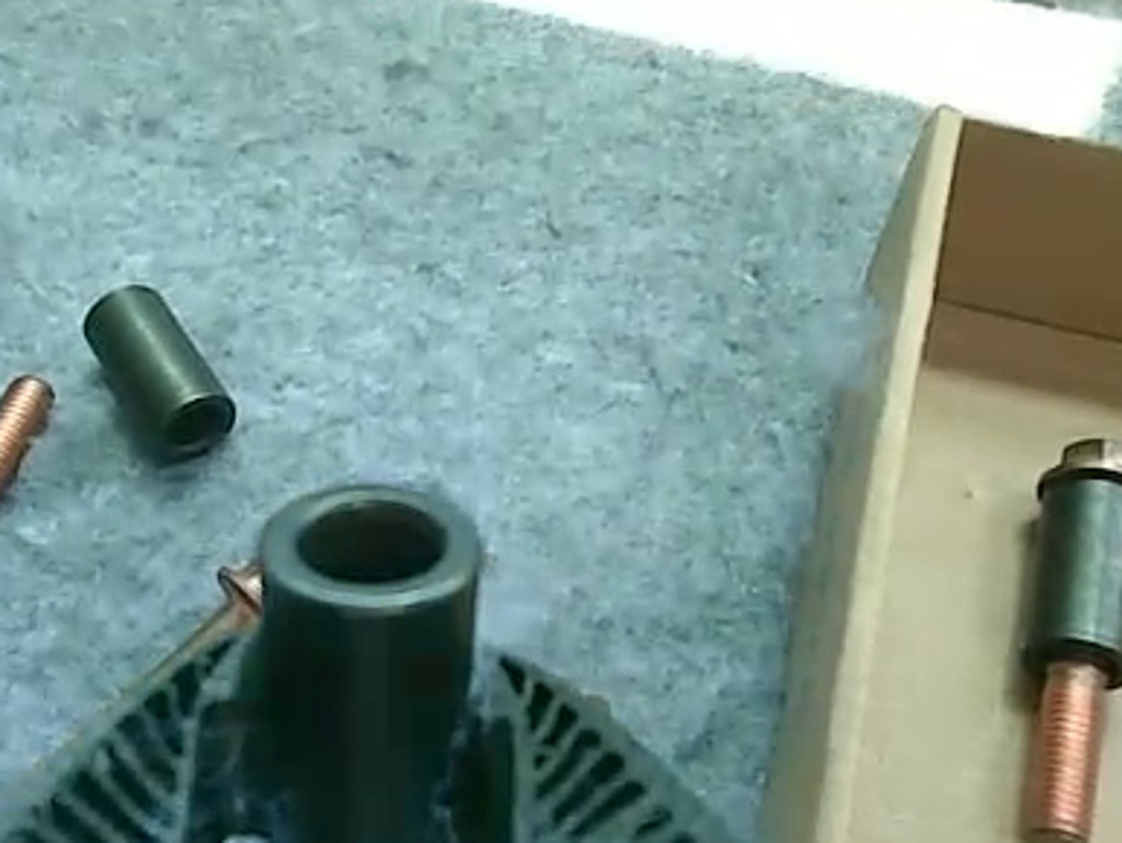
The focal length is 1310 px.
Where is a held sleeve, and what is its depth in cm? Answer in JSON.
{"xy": [364, 597], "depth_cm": 10.5}
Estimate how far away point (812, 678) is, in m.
0.20
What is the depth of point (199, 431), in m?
0.26
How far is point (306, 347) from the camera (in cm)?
27.6
